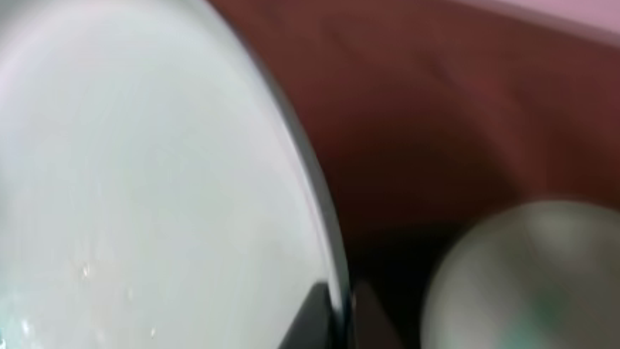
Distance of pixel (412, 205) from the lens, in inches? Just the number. 14.8
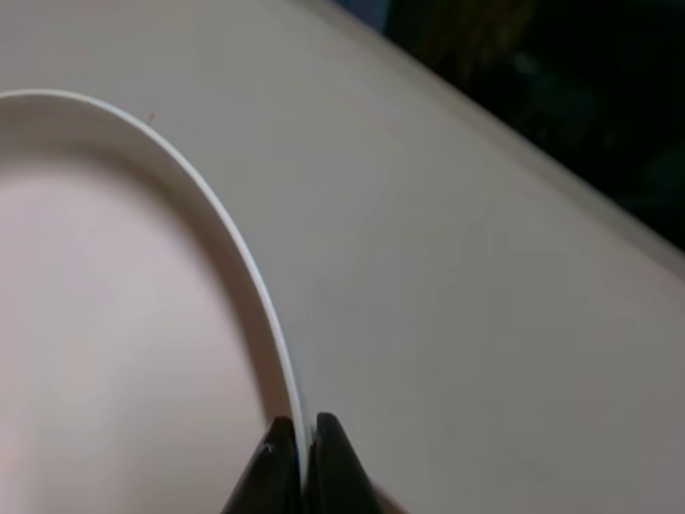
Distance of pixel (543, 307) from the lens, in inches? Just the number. 20.1
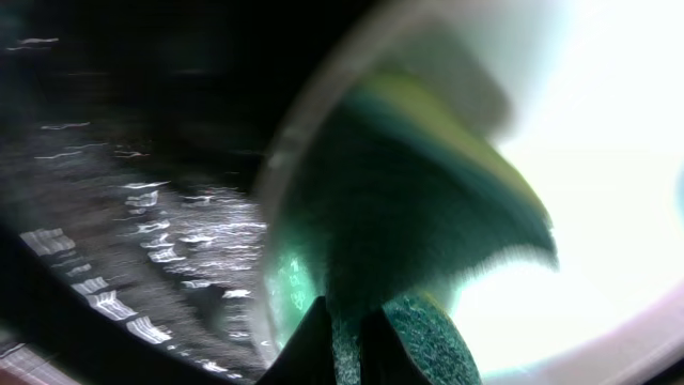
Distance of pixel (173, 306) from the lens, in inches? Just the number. 4.5
